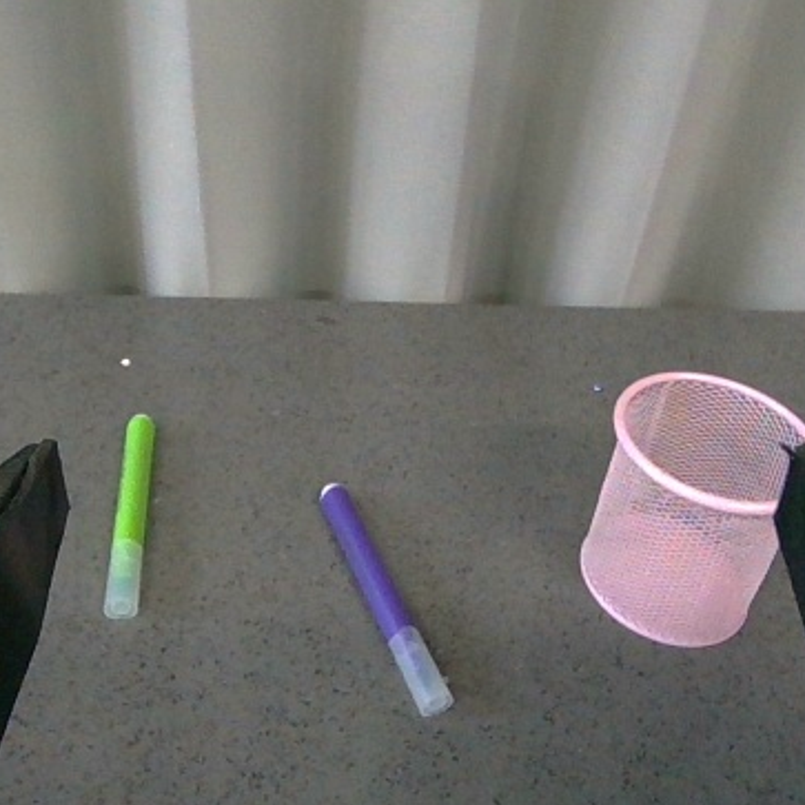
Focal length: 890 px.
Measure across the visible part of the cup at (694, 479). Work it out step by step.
Physical size ≈ 12.5 cm
Endpoints: (636, 631), (732, 382)
Size in the image = √((732 − 636)² + (631 − 382)²) = 267 px
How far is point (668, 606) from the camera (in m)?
0.40
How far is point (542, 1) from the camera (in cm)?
57.8
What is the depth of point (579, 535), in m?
0.47
